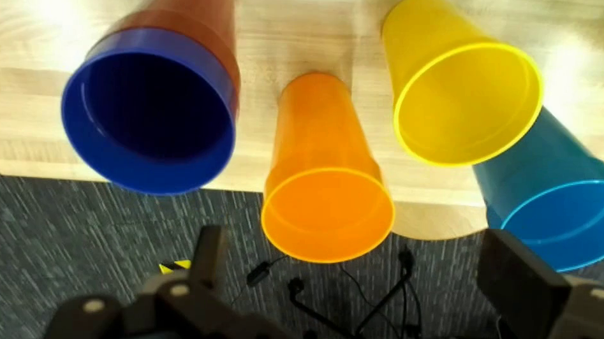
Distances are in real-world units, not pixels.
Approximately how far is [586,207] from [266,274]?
1824mm

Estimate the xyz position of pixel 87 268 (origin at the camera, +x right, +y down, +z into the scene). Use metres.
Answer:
(-0.978, 0.452, 2.051)

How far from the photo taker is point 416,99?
0.359 meters

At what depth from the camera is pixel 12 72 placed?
15.85 inches

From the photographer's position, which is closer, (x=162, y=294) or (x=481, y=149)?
(x=162, y=294)

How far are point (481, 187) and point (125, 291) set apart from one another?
2120 millimetres

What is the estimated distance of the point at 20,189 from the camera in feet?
5.764

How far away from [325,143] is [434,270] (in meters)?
1.931

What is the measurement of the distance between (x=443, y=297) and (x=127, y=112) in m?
2.181

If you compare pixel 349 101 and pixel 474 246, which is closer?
pixel 349 101

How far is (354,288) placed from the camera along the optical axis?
2.168m

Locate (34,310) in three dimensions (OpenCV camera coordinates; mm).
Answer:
(-1347, 707, 2231)

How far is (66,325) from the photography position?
0.094 m

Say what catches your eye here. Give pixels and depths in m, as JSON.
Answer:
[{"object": "orange cup", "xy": [327, 209], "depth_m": 0.365}, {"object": "yellow cup", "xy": [468, 103], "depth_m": 0.344}]

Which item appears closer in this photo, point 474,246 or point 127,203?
point 127,203

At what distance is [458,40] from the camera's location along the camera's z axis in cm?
27.7

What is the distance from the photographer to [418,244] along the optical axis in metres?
1.998

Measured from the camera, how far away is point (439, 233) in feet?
3.267
